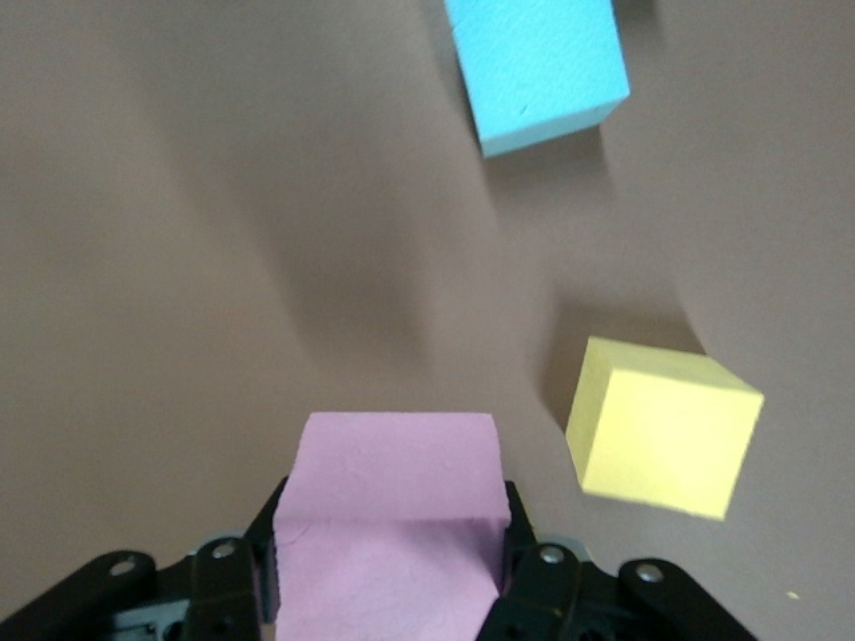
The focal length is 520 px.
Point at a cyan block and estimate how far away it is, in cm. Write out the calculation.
Position in the image: (541, 60)
Edge pixels: (464, 79), (619, 42)
Size in pixels = √((619 − 464)² + (79 − 42)²) = 159 px
True size ≈ 5.9 cm
Depth = focal length × true size / size in pixels = 520 × 5.9 / 159 = 19.3 cm
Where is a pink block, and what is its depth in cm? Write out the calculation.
Position in the image: (393, 517)
Edge pixels: (275, 526), (505, 526)
Size in pixels = 505 − 275 = 230 px
True size ≈ 5.4 cm
Depth = focal length × true size / size in pixels = 520 × 5.4 / 230 = 12.2 cm
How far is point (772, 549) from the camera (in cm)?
28.8
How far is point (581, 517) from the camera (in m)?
0.299
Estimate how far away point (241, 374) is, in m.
0.307
